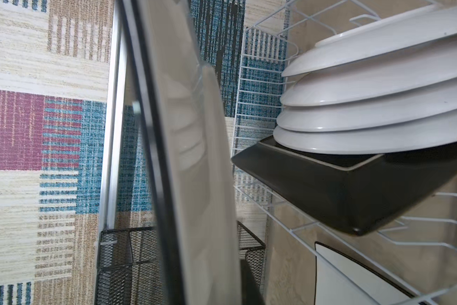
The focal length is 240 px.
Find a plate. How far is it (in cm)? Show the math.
Pixel: (431, 100)
Endpoints: (388, 95), (393, 123)
Span in the image = sqrt((393 - 388)^2 + (123 - 95)^2) = 28 px
Real span ≈ 2.1 cm
Depth = focal length * real span / span in the image = 240 * 2.1 / 28 = 18.0 cm
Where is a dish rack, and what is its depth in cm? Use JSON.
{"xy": [269, 50], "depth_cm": 60.1}
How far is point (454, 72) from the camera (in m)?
0.17
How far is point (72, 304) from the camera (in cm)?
48.6
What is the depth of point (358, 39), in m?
0.20
